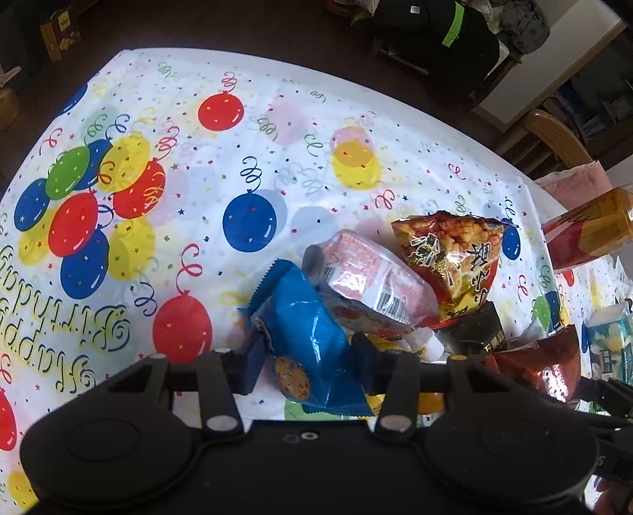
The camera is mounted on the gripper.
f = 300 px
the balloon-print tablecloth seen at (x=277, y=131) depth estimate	231 millimeters
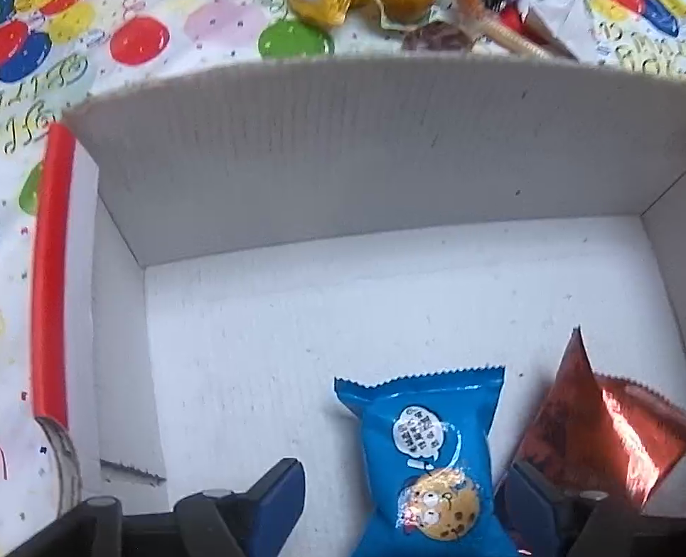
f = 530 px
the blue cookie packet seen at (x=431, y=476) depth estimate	179 millimeters
